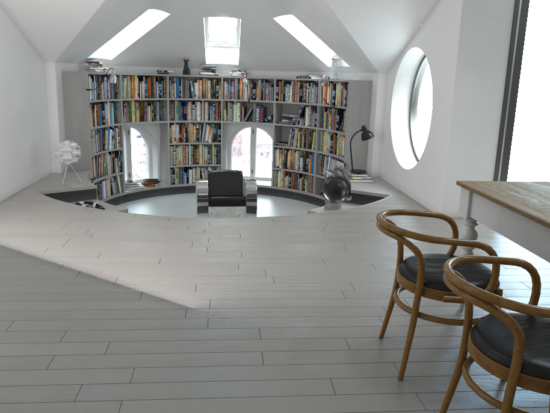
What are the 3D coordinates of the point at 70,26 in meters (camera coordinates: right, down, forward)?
(-2.34, -2.05, 6.04)

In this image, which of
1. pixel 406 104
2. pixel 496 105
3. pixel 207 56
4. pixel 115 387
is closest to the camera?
pixel 115 387

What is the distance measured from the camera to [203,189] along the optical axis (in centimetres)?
720

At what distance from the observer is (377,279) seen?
377cm

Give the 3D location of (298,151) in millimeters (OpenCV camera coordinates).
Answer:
(405, -938, 9068)

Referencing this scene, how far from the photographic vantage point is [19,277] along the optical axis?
3.60 m

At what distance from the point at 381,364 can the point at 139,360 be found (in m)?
1.19

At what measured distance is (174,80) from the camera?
906cm

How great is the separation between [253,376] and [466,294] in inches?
45.9

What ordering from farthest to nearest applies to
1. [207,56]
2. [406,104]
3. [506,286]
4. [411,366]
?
[207,56]
[406,104]
[506,286]
[411,366]

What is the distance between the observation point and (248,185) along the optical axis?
7.33 m

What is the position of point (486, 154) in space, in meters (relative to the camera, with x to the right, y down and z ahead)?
(2.16, -0.53, 5.43)

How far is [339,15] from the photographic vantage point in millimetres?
5862

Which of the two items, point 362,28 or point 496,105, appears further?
point 362,28

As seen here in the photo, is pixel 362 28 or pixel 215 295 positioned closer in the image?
pixel 215 295

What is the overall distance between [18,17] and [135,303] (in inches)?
165

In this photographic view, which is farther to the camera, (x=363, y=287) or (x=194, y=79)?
(x=194, y=79)

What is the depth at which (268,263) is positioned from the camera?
4012 mm

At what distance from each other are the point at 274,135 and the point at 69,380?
714cm

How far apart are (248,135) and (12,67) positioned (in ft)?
89.4

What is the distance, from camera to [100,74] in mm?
8208

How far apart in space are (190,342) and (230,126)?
7.23 m

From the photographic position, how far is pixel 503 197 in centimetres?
276
